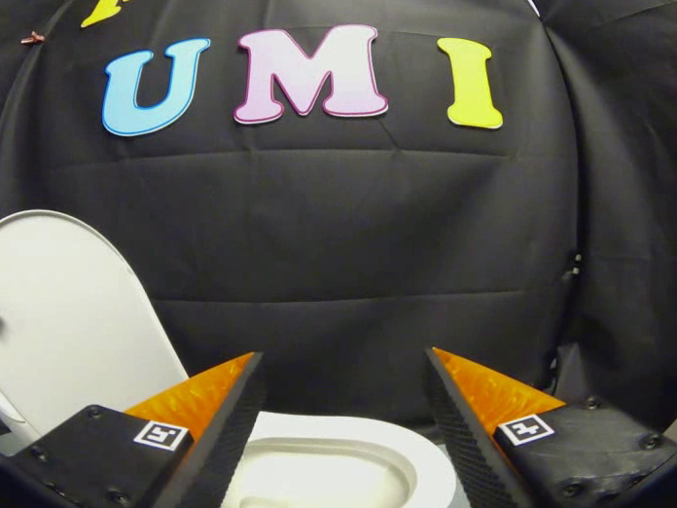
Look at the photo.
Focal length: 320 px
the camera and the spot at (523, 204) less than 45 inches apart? Yes
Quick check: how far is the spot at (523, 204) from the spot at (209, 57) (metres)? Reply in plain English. Taking depth into account, the spot at (523, 204) and the spot at (209, 57) are 0.931 metres apart.
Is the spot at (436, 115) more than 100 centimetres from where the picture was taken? No
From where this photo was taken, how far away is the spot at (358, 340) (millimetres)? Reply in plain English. The distance between the lens and the spot at (358, 340) is 740 millimetres.
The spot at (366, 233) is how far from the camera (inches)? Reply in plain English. Relative to the camera, the spot at (366, 233) sits at a depth of 27.8 inches.
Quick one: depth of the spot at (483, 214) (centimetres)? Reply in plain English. Seen from the camera, the spot at (483, 214) lies at a depth of 72.0 centimetres.
